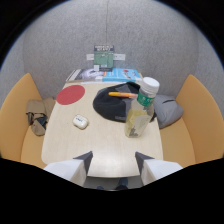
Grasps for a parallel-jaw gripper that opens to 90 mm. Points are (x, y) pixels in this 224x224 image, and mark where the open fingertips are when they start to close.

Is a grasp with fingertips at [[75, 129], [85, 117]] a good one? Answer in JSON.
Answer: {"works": true}

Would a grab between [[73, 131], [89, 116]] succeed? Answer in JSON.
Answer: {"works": true}

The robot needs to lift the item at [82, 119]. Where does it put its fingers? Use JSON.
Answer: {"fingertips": [[72, 118], [89, 129]]}

